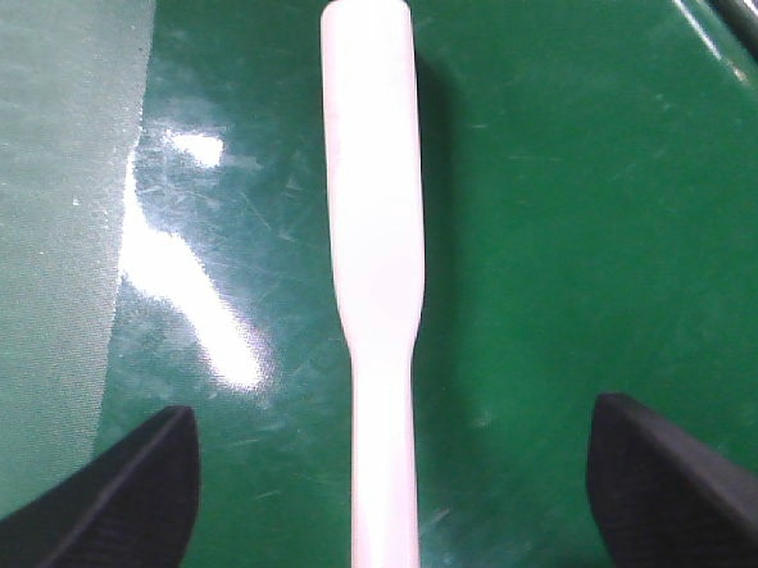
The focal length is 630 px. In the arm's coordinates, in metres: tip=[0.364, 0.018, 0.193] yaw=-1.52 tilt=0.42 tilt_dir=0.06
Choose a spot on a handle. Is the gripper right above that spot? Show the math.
Handle: at (368, 67)
Where the gripper would land: (386, 381)
Offset right in the image: about -0.009 m
Offset up in the image: about 0.131 m
Image right, in the arm's axes = (cos(yaw), sin(yaw)) = (cos(-1.52), sin(-1.52)) = (0.051, -0.999)
Image up, in the arm's axes = (-sin(yaw), cos(yaw)) = (0.999, 0.051)
Move = offset right * image right + offset up * image up = -0.009 * (0.051, -0.999) + 0.131 * (0.999, 0.051) = (0.130, 0.016) m
Goal = tip + move = (0.364, 0.018) + (0.130, 0.016) = (0.494, 0.034) m
Length of the move = sqrt(0.130^2 + 0.016^2) = 0.131 m
Lined up (within 0.02 m)? 0.131 >= 0.02, so no
